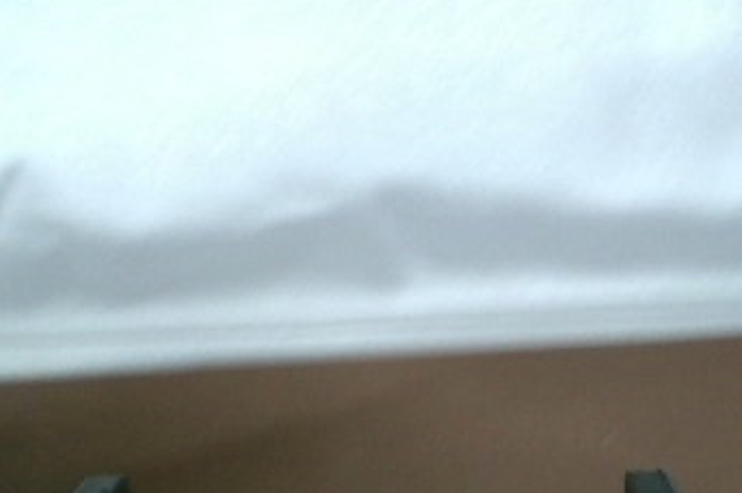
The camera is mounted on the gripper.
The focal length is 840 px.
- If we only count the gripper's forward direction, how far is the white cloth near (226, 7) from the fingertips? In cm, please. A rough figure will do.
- That'd be 12 cm.
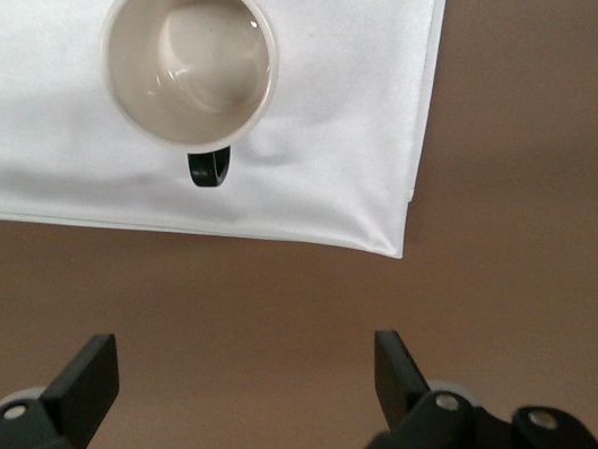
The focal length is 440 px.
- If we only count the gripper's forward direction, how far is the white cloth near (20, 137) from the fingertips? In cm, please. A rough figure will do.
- That'd be 18 cm.
